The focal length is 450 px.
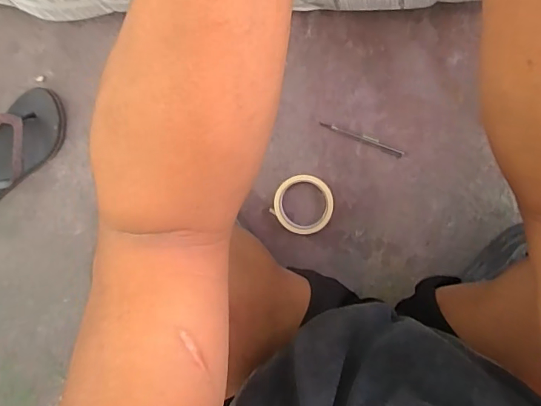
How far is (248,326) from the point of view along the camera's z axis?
0.422 m

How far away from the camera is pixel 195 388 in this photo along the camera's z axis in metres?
0.236

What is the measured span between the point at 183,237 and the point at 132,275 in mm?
35

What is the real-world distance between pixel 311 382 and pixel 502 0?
248 mm

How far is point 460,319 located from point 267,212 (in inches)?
15.12

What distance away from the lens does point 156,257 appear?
0.256 m

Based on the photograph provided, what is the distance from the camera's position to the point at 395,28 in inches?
27.63

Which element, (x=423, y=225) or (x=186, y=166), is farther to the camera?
(x=423, y=225)

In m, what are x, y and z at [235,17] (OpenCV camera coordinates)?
(-0.014, -0.074, 0.183)

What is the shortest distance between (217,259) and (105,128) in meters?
0.100

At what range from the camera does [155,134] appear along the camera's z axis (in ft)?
0.722

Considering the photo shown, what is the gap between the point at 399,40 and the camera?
2.300 feet

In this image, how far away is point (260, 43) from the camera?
0.201m

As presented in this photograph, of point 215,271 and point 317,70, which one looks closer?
point 215,271

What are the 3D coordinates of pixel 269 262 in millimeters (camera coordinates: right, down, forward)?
(0, 61, 464)

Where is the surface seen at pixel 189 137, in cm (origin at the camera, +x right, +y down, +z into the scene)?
(-3.8, -3.1, 21.7)

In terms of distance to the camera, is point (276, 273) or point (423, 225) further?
point (423, 225)

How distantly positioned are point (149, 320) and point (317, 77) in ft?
1.919

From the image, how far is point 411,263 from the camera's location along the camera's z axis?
75.3cm

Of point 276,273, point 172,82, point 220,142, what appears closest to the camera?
point 172,82

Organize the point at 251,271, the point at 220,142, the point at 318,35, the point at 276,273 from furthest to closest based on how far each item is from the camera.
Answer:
the point at 318,35 → the point at 276,273 → the point at 251,271 → the point at 220,142

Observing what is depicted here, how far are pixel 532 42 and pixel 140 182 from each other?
0.659ft

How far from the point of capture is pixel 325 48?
730mm
